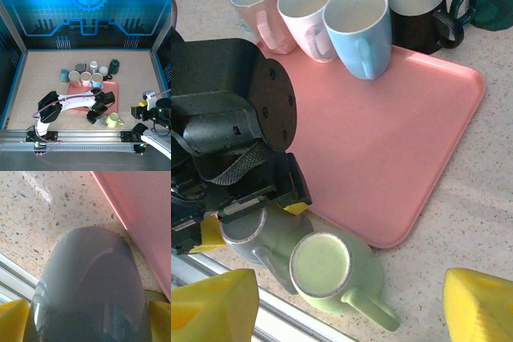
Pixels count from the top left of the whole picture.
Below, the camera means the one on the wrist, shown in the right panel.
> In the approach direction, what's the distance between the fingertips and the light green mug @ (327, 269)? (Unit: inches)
5.5 in
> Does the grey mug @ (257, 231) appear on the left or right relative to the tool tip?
left
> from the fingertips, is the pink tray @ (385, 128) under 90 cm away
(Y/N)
Y
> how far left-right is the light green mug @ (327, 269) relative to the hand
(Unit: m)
left: 0.017 m
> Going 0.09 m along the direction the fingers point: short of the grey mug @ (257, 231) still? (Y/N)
Y
